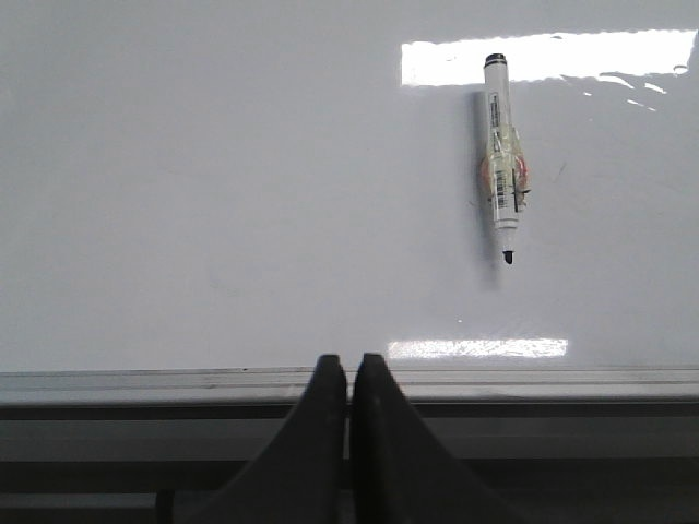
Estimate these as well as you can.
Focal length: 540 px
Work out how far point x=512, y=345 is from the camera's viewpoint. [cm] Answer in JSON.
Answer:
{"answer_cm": 32.8}
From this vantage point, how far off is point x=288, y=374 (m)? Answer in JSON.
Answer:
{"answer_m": 0.322}
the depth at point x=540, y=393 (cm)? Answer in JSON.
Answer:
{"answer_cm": 31.7}
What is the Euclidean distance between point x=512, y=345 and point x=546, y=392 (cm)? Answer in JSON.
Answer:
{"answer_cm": 3.2}
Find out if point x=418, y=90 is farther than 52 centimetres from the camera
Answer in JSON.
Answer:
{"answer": false}
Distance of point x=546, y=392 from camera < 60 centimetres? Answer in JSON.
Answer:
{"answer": true}
